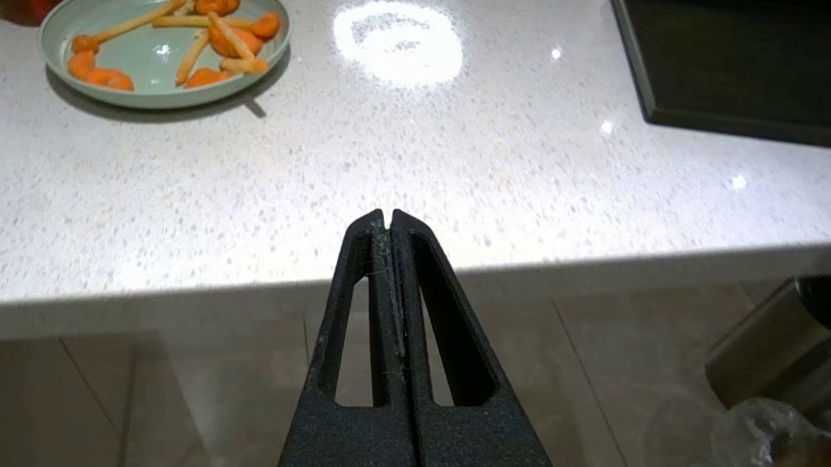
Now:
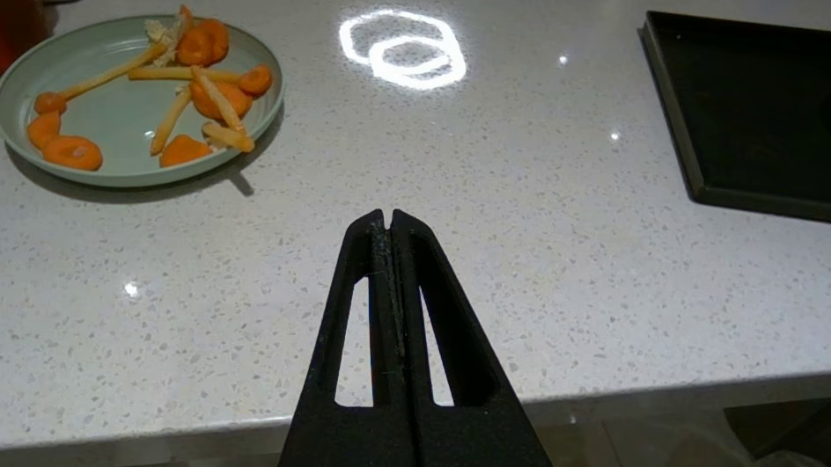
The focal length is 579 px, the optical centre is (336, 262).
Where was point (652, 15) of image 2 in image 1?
out of view
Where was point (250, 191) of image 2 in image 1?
[263, 114]
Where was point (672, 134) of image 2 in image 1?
[632, 71]
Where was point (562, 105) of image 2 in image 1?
[536, 48]
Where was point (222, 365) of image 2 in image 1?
[244, 240]
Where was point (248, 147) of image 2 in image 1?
[262, 69]
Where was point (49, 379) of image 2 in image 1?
[100, 251]
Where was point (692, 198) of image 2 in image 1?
[646, 120]
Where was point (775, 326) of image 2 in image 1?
[710, 215]
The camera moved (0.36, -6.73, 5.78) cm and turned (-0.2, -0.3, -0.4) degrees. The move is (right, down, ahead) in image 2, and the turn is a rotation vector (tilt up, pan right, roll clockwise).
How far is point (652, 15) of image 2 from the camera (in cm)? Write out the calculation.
Match in image 1: out of view, so can't triangulate
Estimated depth ~ 53.0 cm
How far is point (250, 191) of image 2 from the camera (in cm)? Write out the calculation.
Match in image 1: (263, 114)
Lens distortion: small
Without the rotation = (263, 114) rotated by (0.2, 0.3, 0.4) degrees = (267, 111)
Disparity in y = 111 - 191 = -80 px
Pixels from centre = 111 - 262 = -151 px
Depth = (focal length * move down - pixels from centre * move ahead) / disparity = (579 * (-6.73) - (-151) * 5.78) / (-80) = (-3896.67 - (-872.78)) / (-80) = -3023.89 / (-80) = 37.8 cm
